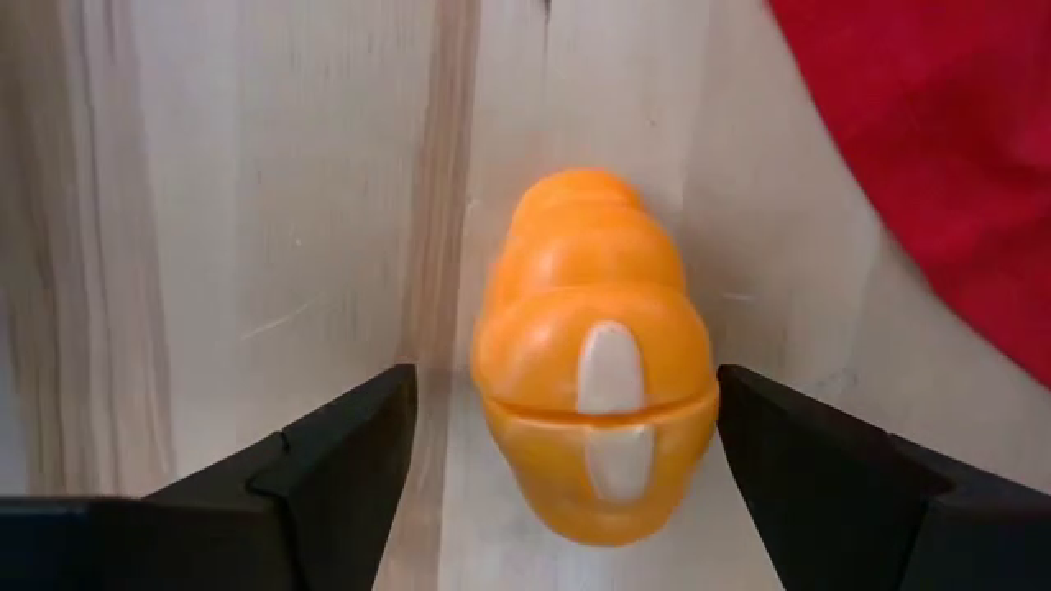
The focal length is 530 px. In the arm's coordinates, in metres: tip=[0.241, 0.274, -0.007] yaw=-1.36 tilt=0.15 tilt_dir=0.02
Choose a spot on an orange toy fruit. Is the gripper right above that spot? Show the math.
Orange toy fruit: pixel (593, 371)
Where the gripper would land: (577, 393)
Offset right in the image ≈ -0.002 m
Offset up in the image ≈ 0.015 m
Image right, in the arm's axes = (cos(yaw), sin(yaw)) = (cos(-1.36), sin(-1.36)) = (0.209, -0.978)
Image up, in the arm's axes = (-sin(yaw), cos(yaw)) = (0.978, 0.209)
Move = offset right · image right + offset up · image up = -0.002 · (0.209, -0.978) + 0.015 · (0.978, 0.209) = (0.014, 0.005) m
Goal = tip + move = (0.241, 0.274) + (0.014, 0.005) = (0.255, 0.279) m
Distance to move = √(0.014² + 0.005²) = 0.015 m
Lined up (within 0.02 m)? 0.015 < 0.02, so yes
